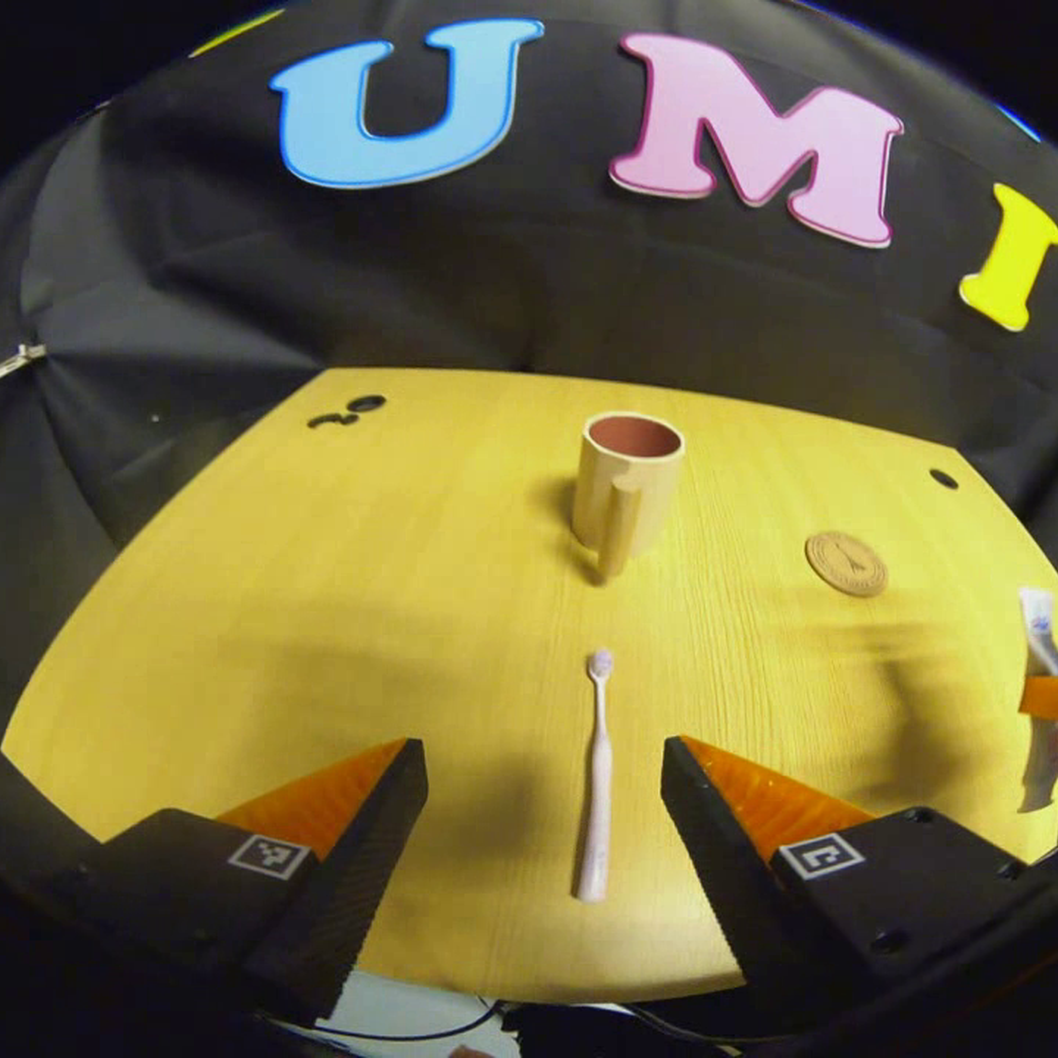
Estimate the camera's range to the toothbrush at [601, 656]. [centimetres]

About 29.1 cm from the camera.

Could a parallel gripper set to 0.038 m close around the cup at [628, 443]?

nope

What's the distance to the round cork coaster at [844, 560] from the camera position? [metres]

Close to 0.373 m.

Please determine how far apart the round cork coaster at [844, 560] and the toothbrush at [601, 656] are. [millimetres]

They're about 262 mm apart.

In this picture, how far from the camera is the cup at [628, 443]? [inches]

Roughly 14.8 in.

